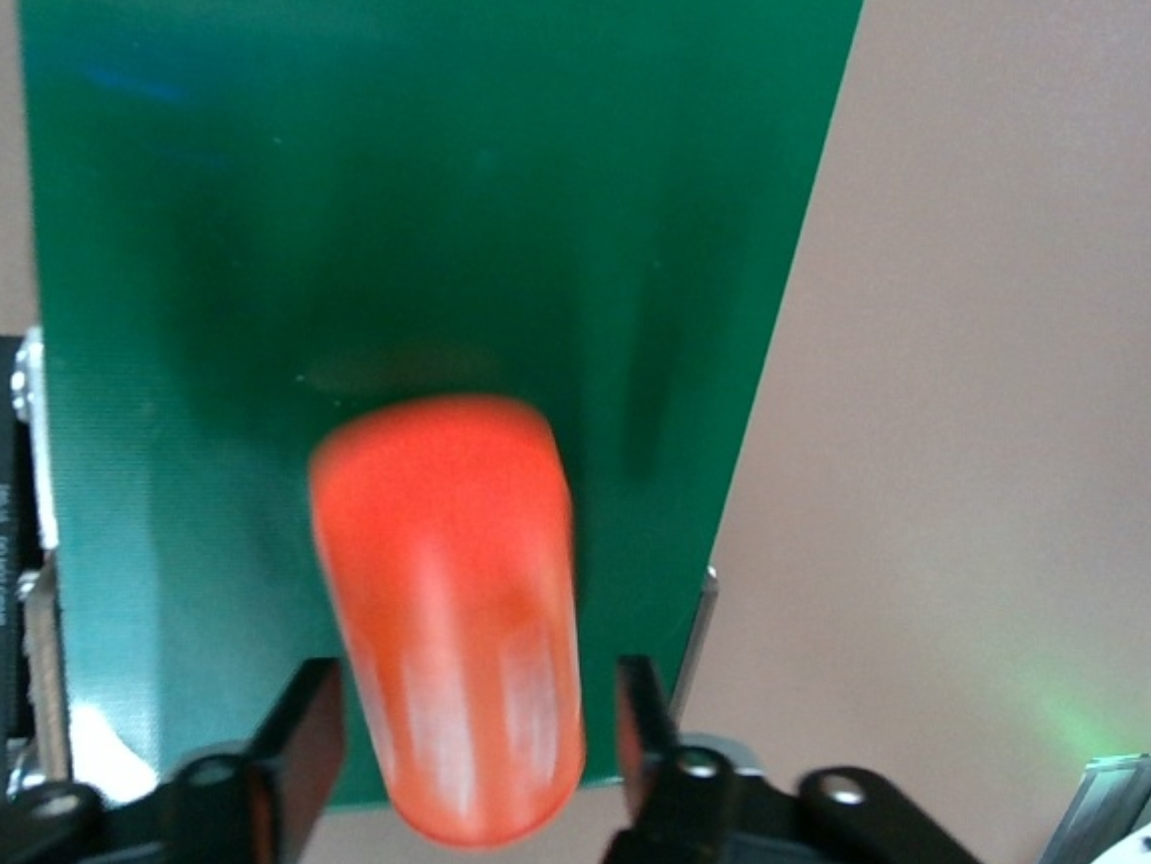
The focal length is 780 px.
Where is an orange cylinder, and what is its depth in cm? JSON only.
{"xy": [440, 504], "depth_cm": 13.3}
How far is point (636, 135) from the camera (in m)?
0.150
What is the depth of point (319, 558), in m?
0.172
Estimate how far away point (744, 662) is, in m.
0.319
